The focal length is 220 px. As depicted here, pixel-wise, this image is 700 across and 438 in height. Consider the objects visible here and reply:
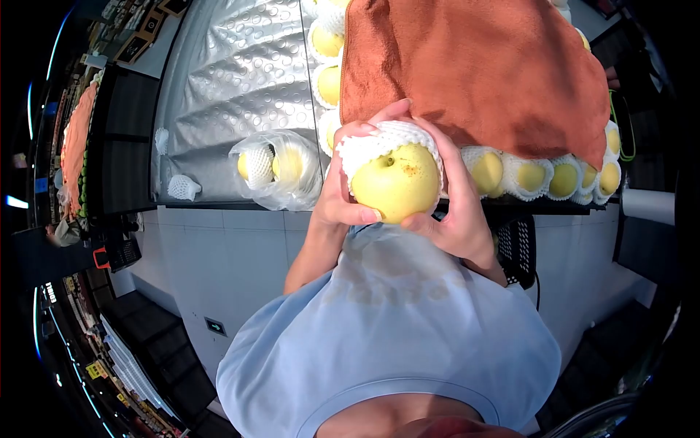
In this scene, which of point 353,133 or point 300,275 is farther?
point 300,275

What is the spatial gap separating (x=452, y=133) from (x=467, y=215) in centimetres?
16.2

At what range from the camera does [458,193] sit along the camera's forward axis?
0.184 metres

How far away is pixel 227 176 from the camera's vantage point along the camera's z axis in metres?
0.549

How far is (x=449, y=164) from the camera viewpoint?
0.181m

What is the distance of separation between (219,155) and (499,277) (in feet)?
2.318

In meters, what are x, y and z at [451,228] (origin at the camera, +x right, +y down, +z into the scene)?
(0.095, 0.018, 0.200)

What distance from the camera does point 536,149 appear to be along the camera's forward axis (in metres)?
0.259

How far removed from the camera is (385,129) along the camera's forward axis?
175 mm

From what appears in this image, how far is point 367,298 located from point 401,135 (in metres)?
0.165

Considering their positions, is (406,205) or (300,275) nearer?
(406,205)

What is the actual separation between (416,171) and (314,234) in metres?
0.176

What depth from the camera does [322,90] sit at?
33.8 centimetres

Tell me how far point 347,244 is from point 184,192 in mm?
522

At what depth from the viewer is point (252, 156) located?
0.427 meters

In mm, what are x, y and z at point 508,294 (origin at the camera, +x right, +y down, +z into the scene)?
(211, 114, 233)

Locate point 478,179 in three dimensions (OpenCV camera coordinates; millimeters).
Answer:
(193, -47, 303)

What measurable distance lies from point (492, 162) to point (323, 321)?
0.329m

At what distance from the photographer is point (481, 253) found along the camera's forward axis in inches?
8.77

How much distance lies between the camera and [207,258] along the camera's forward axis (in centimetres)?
199.7
